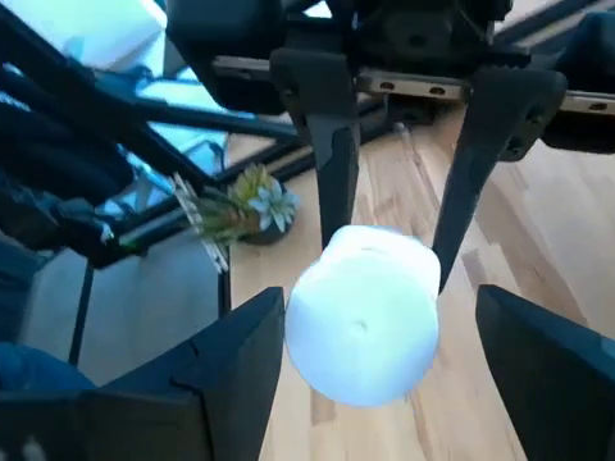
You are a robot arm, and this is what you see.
What's the camera depth reading for the spot at pixel (542, 149), in cm?
Answer: 46.4
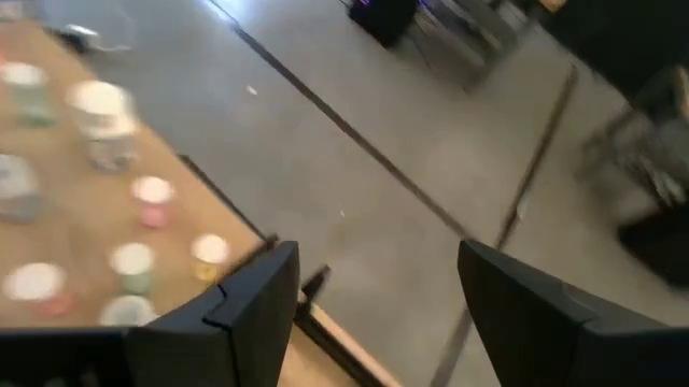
What's the camera depth reading for the spot at pixel (364, 61), in cm?
Answer: 248.6
